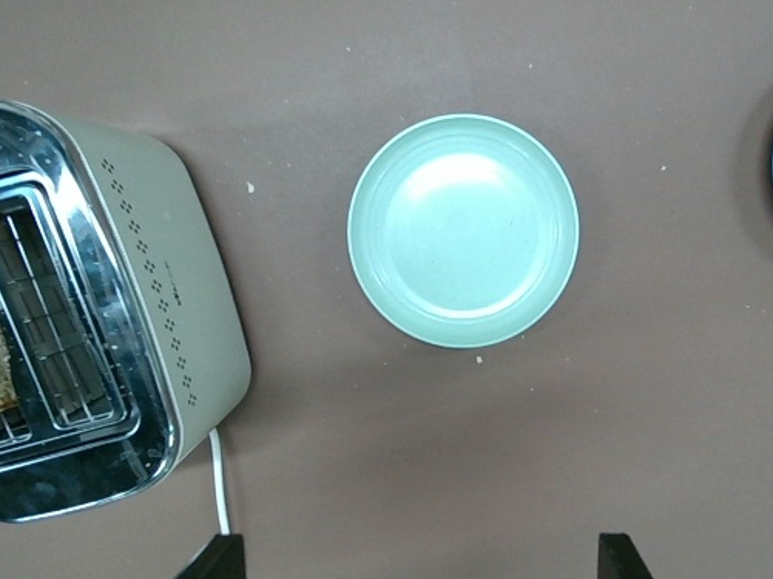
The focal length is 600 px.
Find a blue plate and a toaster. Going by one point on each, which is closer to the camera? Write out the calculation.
Blue plate: pixel (462, 221), depth ~ 52.9 cm
Toaster: pixel (91, 258), depth ~ 34.7 cm
Compare the depths: 34.7 < 52.9
Closer: toaster
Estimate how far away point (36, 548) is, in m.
0.569
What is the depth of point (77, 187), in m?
0.343
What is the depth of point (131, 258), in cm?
36.6
